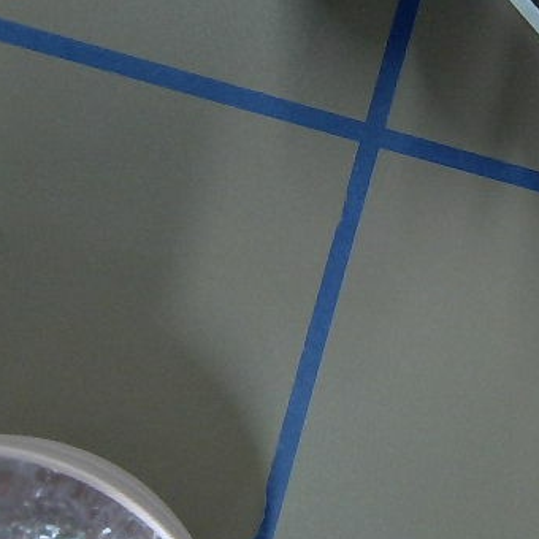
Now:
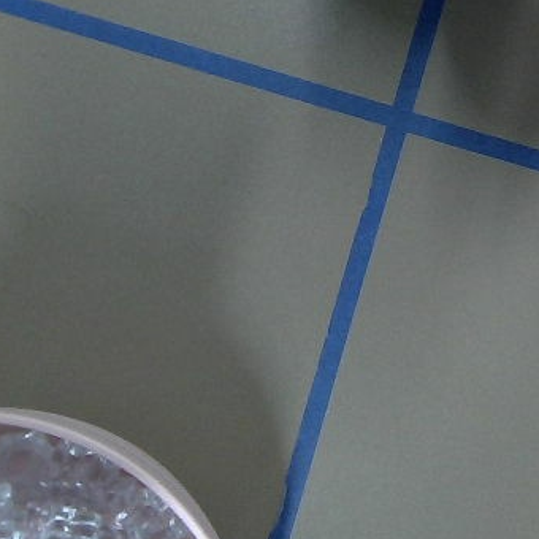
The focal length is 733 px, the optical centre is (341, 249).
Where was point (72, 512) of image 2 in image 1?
[55, 531]
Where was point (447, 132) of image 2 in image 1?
[419, 147]
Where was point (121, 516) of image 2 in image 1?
[105, 531]
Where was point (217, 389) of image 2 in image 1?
[197, 403]
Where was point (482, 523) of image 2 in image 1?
[457, 527]
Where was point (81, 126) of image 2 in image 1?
[55, 146]
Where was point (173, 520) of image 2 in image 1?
[155, 535]
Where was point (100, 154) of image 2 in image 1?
[75, 174]
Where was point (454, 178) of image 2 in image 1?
[426, 192]
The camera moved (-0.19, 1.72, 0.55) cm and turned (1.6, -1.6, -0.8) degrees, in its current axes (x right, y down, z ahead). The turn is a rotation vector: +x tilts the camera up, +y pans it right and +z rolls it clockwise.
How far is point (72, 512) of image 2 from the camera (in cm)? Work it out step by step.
In image 1: (55, 531)
Lens distortion: small
Corrected for the turn = (55, 531) rotated by (-1.6, 1.6, 0.8) degrees = (71, 548)
Parallax in y = 548 − 512 = 36 px
Pixels from centre = 548 − 249 = 299 px
Depth = (focal length × move down − pixels from centre × move ahead) / parallax = (733 × 1.72 − 299 × 0.55) / 36 = (1260.76 − 164.45) / 36 = 1096.31 / 36 = 30.5 cm
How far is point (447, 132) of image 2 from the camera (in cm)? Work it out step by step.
In image 1: (419, 147)
Lens distortion: small
Corrected for the turn = (419, 147) rotated by (-1.6, 1.6, 0.8) degrees = (441, 169)
Parallax in y = 169 − 132 = 37 px
Pixels from centre = 169 − 249 = -80 px
Depth = (focal length × move down − pixels from centre × move ahead) / parallax = (733 × 1.72 − (-80) × 0.55) / 37 = (1260.76 − (-44)) / 37 = 1304.76 / 37 = 35.3 cm
